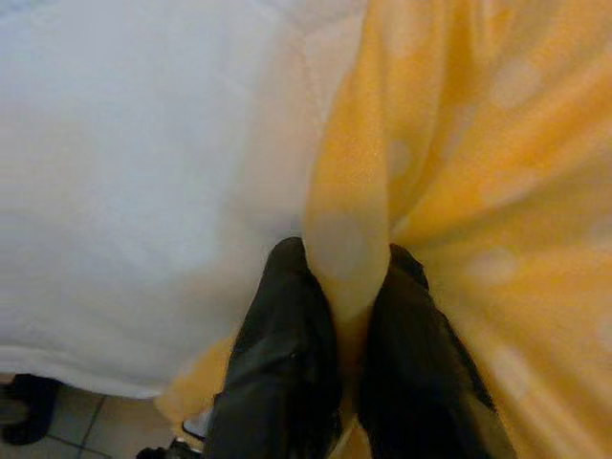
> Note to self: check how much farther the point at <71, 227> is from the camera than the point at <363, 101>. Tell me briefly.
About 27 mm.
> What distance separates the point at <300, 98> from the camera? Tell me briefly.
88 mm.
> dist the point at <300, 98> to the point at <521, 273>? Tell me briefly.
Approximately 65 mm.
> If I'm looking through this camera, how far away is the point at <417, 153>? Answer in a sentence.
The point at <417, 153> sits about 79 mm away.
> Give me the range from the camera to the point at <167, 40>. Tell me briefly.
About 92 mm.
